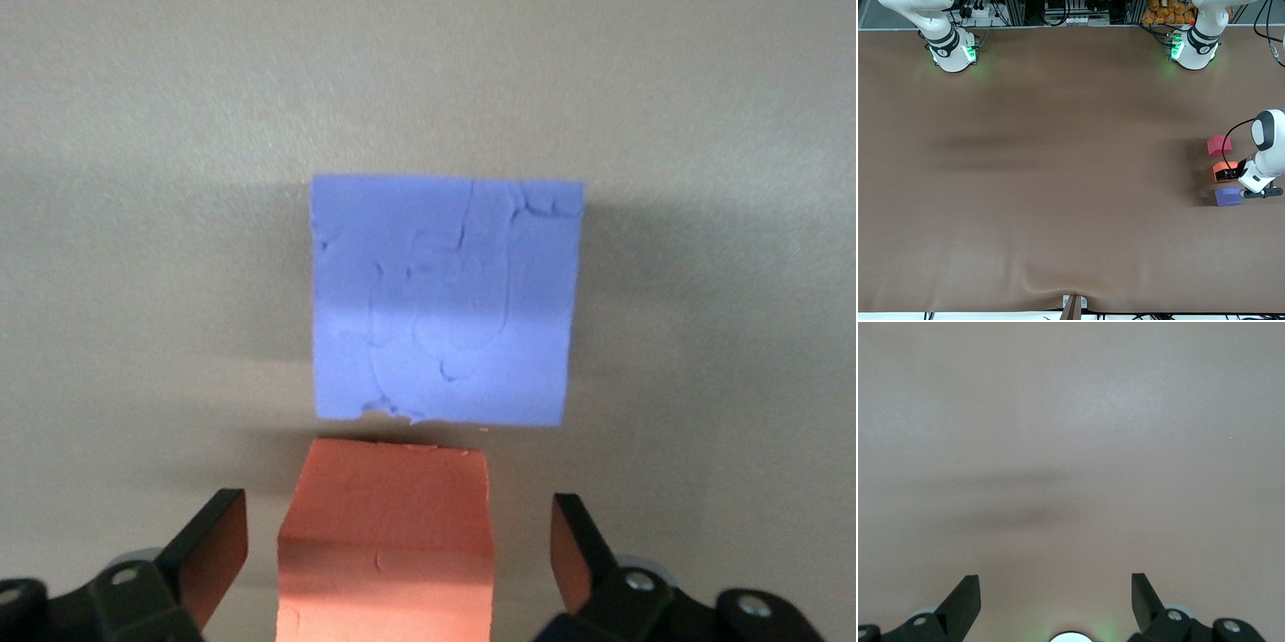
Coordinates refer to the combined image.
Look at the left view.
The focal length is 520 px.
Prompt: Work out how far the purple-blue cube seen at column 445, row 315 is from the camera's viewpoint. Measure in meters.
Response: 0.120 m

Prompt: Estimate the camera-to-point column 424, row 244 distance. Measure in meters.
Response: 0.116 m

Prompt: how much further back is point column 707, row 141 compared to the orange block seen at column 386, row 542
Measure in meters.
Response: 0.030 m

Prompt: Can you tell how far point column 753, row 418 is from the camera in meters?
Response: 0.191 m

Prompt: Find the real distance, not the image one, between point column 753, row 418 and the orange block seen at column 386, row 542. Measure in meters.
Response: 0.144 m

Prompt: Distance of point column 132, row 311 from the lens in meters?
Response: 0.181 m

